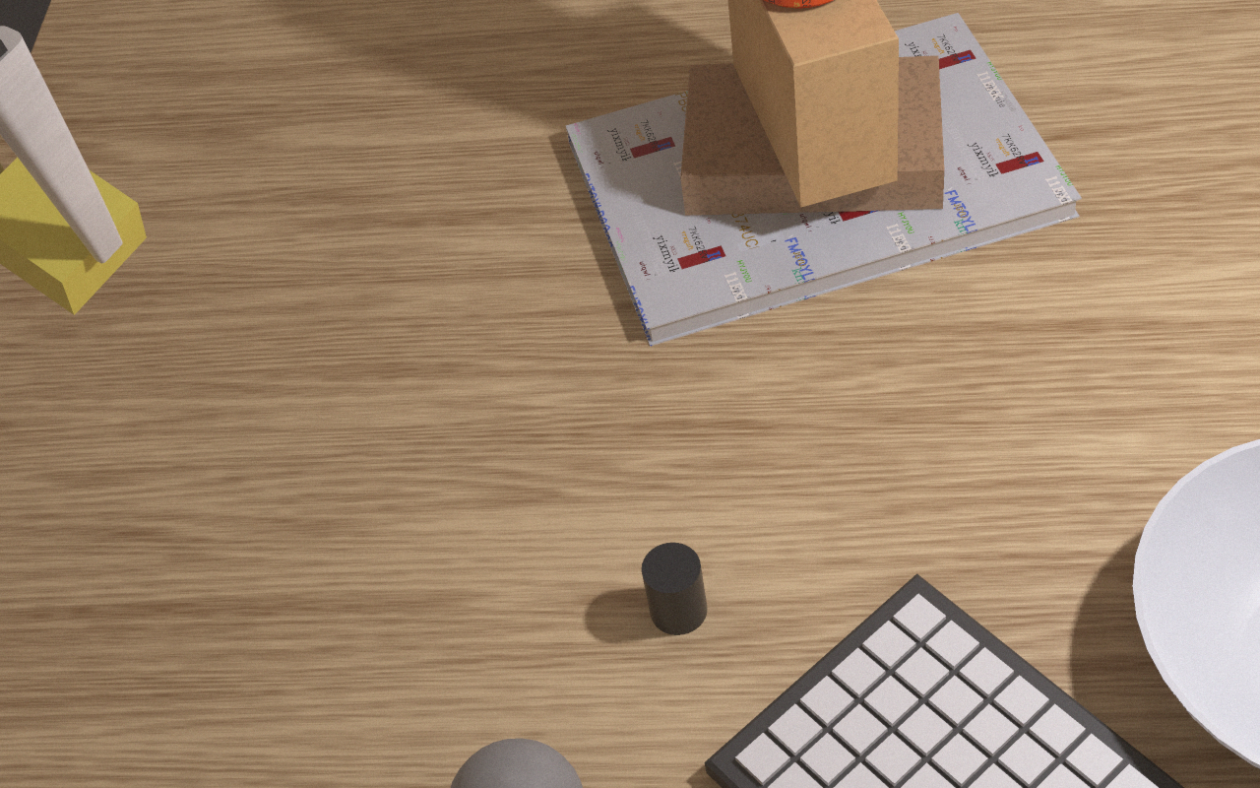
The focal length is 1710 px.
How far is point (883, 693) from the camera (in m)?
0.72
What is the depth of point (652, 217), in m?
0.91
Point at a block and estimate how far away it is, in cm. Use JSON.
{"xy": [54, 242], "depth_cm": 68.4}
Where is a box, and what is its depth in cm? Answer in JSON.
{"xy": [822, 91], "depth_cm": 80.6}
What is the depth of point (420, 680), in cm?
77.1
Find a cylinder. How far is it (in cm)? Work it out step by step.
Position in the image: (674, 588)
Edge pixels: (666, 543), (682, 633)
Apparent size = √((682 − 666)² + (633 − 543)²) = 91 px
Actual size ≈ 4.3 cm
Depth = focal length × actual size ÷ apparent size = 1710 × 4.3 ÷ 91 = 80.8 cm
